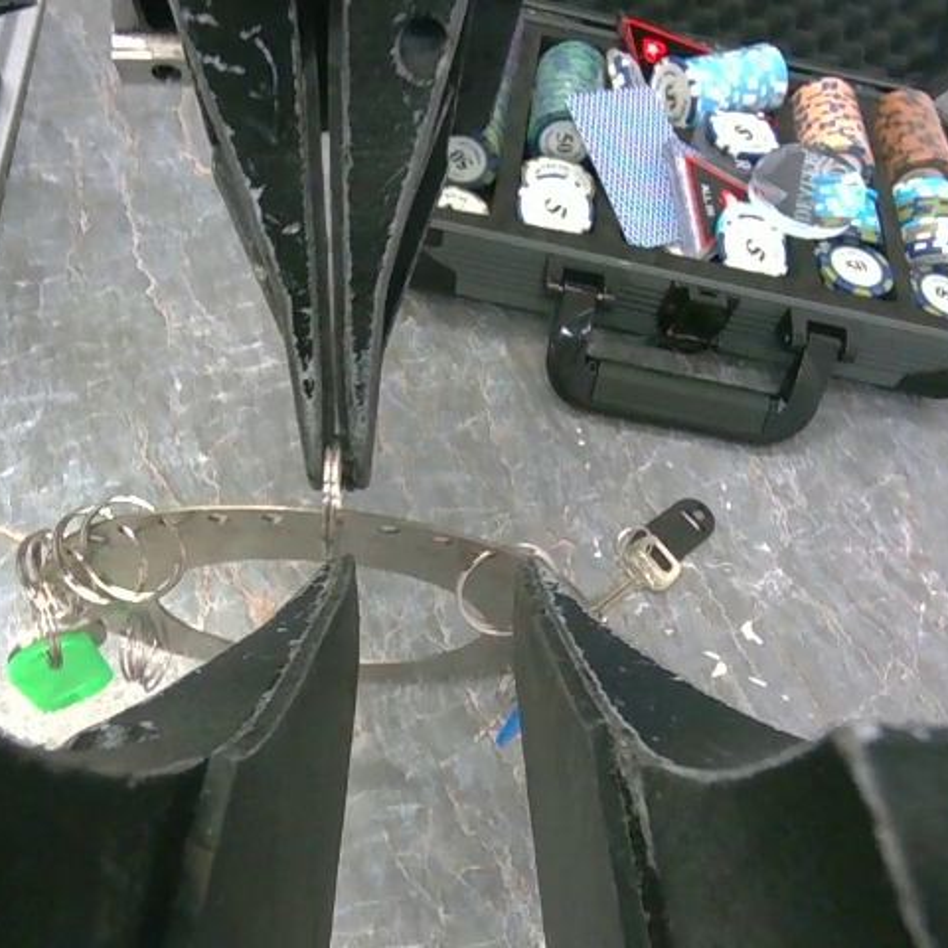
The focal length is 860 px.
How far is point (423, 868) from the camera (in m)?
0.314
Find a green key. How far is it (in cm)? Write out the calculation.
Location: (68, 682)
Opposite edges: (43, 641), (74, 703)
Apparent size = sqrt((74 - 43)^2 + (703 - 641)^2) = 69 px
Physical size ≈ 2.7 cm
Distance from the camera = focal length * physical size / apparent size = 860 * 2.7 / 69 = 33.7 cm
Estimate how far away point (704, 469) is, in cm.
42.4
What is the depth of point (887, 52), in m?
0.536
